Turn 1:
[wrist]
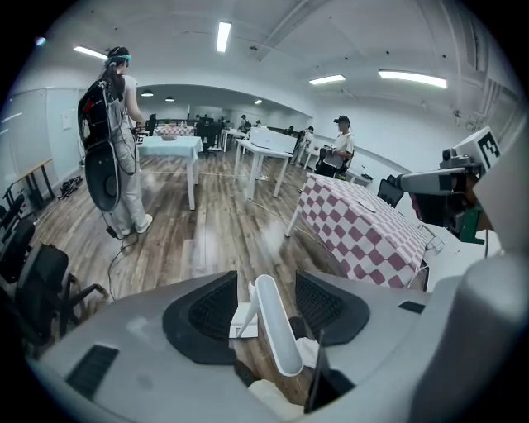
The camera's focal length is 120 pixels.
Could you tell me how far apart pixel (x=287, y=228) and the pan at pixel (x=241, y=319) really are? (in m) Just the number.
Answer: 1.10
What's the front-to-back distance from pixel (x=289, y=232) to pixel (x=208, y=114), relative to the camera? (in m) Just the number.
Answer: 2.93
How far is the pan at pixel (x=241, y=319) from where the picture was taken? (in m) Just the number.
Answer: 0.65
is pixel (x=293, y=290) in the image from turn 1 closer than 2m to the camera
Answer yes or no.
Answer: Yes.
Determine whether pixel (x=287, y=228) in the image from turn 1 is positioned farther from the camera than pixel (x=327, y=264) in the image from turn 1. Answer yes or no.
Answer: Yes.
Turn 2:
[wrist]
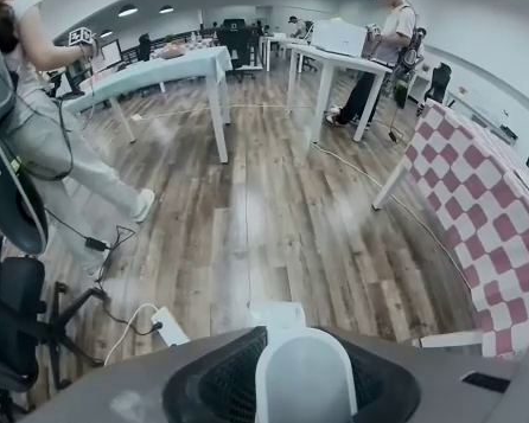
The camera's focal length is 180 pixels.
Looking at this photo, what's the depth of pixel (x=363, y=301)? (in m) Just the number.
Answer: 0.75
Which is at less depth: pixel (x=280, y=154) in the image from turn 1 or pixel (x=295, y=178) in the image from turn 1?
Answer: pixel (x=280, y=154) in the image from turn 1
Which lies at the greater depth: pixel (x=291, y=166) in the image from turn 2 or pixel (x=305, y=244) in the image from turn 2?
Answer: pixel (x=291, y=166) in the image from turn 2
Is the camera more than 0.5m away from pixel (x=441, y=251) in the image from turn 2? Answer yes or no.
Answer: Yes.
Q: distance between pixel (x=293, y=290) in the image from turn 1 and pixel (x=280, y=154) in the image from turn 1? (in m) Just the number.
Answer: 1.60
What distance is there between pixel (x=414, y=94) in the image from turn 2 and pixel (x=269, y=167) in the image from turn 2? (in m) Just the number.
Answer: 4.53
